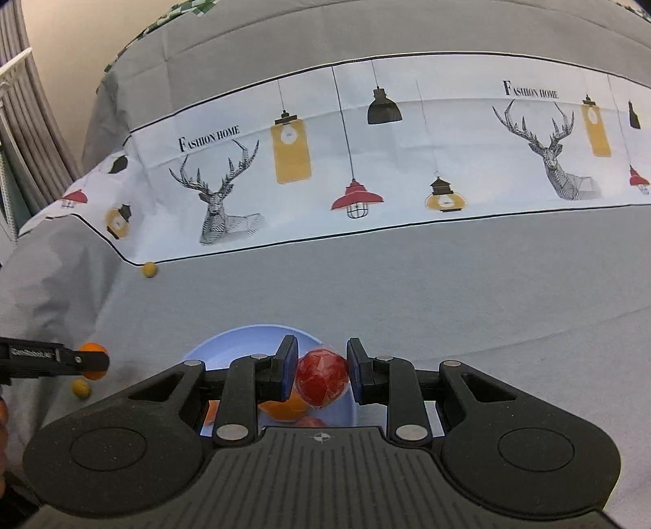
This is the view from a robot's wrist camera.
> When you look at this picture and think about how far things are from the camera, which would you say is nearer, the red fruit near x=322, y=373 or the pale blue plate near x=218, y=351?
The closer one is the red fruit.
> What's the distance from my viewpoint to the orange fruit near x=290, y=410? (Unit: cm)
22.6 centimeters or so.
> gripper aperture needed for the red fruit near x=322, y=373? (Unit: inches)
1.0 inches or so.
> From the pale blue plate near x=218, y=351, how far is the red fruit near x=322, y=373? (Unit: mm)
The distance is about 208 millimeters.
